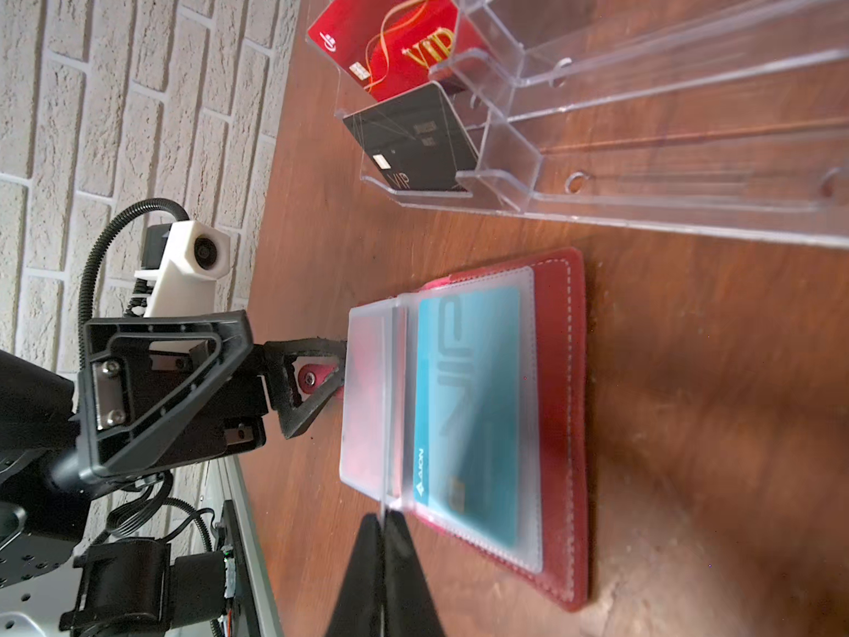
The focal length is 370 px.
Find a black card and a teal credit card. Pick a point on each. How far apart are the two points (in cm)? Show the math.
Black card: at (409, 131), depth ≈ 16.3 cm
Teal credit card: at (467, 369), depth ≈ 14.8 cm
Difference in the image plane ≈ 9.8 cm
Depth difference = 16.3 − 14.8 = 1.5 cm
Total distance = √(difference in the image plane² + depth difference²) = √(9.8² + 1.5²) = 9.9 cm
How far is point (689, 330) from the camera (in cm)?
9.8
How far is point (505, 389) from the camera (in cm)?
13.2
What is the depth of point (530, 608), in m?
0.126
